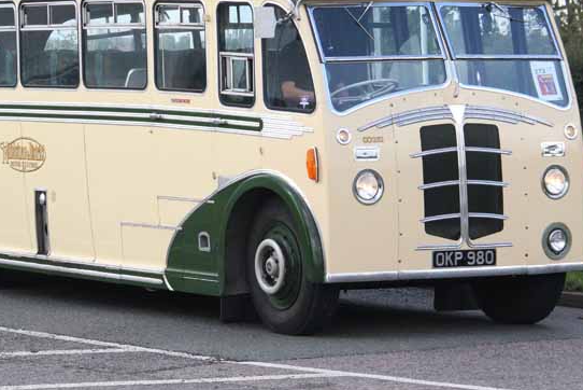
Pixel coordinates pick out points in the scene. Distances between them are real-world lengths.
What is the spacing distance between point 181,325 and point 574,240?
2902 mm

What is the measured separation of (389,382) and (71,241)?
4904mm

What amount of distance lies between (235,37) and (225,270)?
1673 mm

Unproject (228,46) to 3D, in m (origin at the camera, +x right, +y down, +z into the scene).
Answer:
(-0.45, -1.05, 13.44)

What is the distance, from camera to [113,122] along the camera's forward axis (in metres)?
14.6

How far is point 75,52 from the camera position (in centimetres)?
1499

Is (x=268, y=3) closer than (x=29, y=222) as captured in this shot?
Yes

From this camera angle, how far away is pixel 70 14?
1503 cm

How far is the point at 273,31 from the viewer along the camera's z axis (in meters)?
12.9

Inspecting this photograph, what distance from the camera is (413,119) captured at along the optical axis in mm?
12775

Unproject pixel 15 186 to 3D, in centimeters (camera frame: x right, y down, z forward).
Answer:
(-232, -7, 1581)

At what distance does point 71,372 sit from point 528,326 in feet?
12.9

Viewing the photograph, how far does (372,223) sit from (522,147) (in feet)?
4.07

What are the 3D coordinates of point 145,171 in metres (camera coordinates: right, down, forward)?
(-1.11, -0.18, 14.32)

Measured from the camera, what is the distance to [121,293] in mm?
16310

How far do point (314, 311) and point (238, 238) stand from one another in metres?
1.00

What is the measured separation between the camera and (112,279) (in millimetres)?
14711

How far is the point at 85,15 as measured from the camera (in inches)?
585

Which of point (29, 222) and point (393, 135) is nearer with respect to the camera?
point (393, 135)

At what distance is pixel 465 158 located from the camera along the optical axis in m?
12.9

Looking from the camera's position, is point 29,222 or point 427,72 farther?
point 29,222
